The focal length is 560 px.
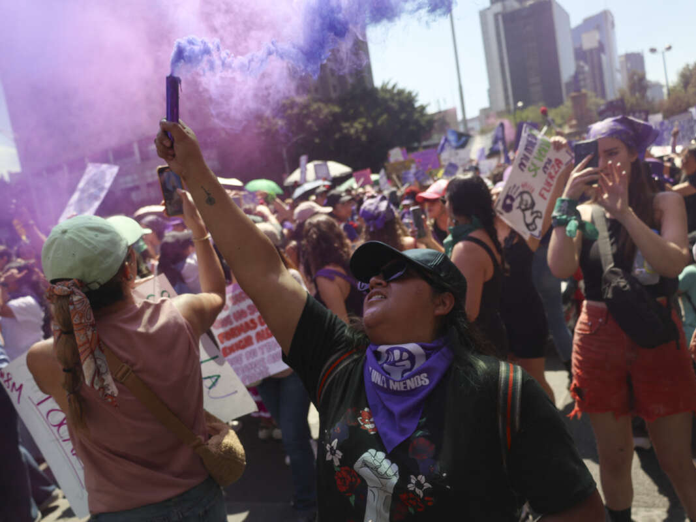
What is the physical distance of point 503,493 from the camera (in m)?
1.30

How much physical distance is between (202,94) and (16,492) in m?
3.09

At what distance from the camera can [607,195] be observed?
260 cm

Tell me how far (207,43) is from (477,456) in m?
1.34

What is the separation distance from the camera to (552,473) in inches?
49.4

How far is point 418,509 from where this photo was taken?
126 cm

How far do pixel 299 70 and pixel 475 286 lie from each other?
1600 mm

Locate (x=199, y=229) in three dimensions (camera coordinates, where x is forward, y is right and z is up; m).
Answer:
(2.35, -0.63, 0.13)

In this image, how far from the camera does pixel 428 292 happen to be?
59.9 inches

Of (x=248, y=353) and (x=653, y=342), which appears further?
(x=248, y=353)

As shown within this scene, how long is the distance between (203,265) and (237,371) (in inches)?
50.3

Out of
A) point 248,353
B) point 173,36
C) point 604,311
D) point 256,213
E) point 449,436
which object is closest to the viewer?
point 449,436

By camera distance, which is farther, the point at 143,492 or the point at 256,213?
the point at 256,213

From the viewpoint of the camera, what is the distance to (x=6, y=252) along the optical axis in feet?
19.4

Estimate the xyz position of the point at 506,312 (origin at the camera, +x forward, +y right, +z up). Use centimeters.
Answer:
(386, 110, -35)

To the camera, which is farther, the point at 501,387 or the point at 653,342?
the point at 653,342

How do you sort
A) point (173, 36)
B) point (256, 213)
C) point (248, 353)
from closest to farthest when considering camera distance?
point (173, 36) < point (248, 353) < point (256, 213)

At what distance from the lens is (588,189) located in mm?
3084

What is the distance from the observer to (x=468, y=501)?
4.09 feet

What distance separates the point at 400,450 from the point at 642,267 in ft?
6.21

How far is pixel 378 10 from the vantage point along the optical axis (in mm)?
1697

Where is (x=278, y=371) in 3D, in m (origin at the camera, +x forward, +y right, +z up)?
(3.39, -0.43, -0.68)

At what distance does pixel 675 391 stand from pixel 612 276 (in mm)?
569
